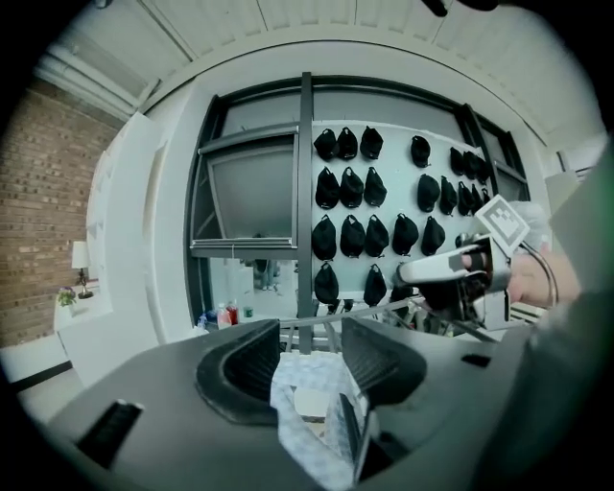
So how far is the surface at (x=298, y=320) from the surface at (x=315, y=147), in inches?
39.4 inches
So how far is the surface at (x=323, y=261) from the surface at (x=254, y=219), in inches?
25.9 inches
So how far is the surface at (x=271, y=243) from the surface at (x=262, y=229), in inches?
13.2 inches
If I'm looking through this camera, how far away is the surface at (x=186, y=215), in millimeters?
Maybe 891 millimeters.
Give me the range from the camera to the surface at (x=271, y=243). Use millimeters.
The camera is 854 millimeters from the surface at (x=271, y=243).
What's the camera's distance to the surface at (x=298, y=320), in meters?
Roughly 0.440 meters.
